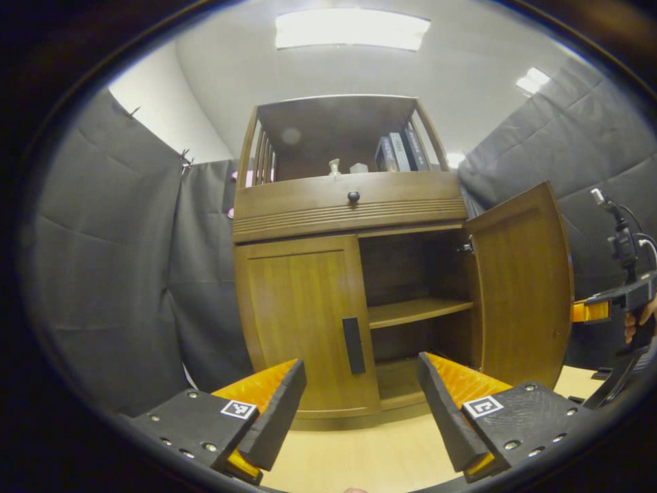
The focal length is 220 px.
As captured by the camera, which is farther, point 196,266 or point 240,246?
point 196,266

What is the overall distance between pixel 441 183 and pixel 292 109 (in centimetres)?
56.2

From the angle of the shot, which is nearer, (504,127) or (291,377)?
(291,377)

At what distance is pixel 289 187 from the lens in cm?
49.0

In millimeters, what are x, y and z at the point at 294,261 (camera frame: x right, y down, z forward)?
(-72, 35, 455)

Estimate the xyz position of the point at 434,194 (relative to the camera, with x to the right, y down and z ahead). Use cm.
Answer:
(24.7, -14.1, 45.9)

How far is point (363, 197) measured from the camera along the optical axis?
47.6 centimetres

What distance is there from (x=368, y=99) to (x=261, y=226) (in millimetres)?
609

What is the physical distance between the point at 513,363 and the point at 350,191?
57.6 centimetres

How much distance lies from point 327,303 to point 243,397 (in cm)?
35.4

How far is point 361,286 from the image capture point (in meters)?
0.445

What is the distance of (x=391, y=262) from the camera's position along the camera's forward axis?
0.778 metres

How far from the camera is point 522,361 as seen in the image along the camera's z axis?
0.801ft

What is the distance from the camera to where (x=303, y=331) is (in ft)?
1.419

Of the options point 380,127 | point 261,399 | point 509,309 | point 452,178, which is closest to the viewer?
point 261,399

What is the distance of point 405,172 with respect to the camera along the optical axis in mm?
481

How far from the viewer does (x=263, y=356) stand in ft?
1.392

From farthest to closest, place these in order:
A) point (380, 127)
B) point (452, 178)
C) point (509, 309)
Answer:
1. point (380, 127)
2. point (452, 178)
3. point (509, 309)

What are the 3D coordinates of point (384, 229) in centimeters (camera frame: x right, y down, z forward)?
(12.3, -4.4, 46.7)

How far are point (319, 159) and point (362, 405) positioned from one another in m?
0.980

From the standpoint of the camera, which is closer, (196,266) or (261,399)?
(261,399)

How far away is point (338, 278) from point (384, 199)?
22.3 cm

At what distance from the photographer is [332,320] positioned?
0.437 m
